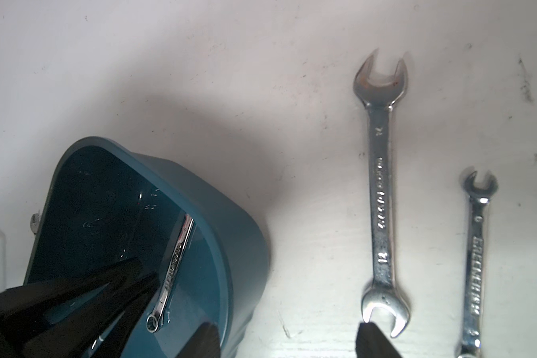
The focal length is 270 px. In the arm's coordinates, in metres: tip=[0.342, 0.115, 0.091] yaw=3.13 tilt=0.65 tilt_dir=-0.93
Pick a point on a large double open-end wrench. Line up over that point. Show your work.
Large double open-end wrench: pixel (382, 195)
Going straight down, the gripper lands at: (340, 273)
Offset right in the picture ≈ 0.025 m
Offset up in the picture ≈ 0.046 m
Picture right, in the arm's axes = (cos(yaw), sin(yaw)) = (cos(3.13), sin(3.13)) = (-1.000, 0.012)
Picture up, in the arm's axes = (-sin(yaw), cos(yaw)) = (-0.012, -1.000)
Move = offset right × picture right + offset up × picture up = 0.025 × (-1.000, 0.012) + 0.046 × (-0.012, -1.000) = (-0.026, -0.046) m
Goal = tip + move = (0.342, 0.115) + (-0.026, -0.046) = (0.316, 0.069) m
Length of the move = √((-0.026)² + (-0.046)²) = 0.053 m
Lined up already (within 0.02 m)? 0.053 ≥ 0.02, so no
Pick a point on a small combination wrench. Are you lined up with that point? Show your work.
Small combination wrench: pixel (474, 274)
Going straight down, the gripper lands at: (340, 273)
Offset right in the picture ≈ 0.070 m
Offset up in the picture ≈ 0.009 m
Picture right, in the arm's axes = (cos(yaw), sin(yaw)) = (cos(3.13), sin(3.13)) = (-1.000, 0.012)
Picture up, in the arm's axes = (-sin(yaw), cos(yaw)) = (-0.012, -1.000)
Move = offset right × picture right + offset up × picture up = 0.070 × (-1.000, 0.012) + 0.009 × (-0.012, -1.000) = (-0.070, -0.008) m
Goal = tip + move = (0.342, 0.115) + (-0.070, -0.008) = (0.272, 0.107) m
Length of the move = √((-0.070)² + (-0.008)²) = 0.070 m
Lined up (within 0.02 m)? 0.070 ≥ 0.02, so no
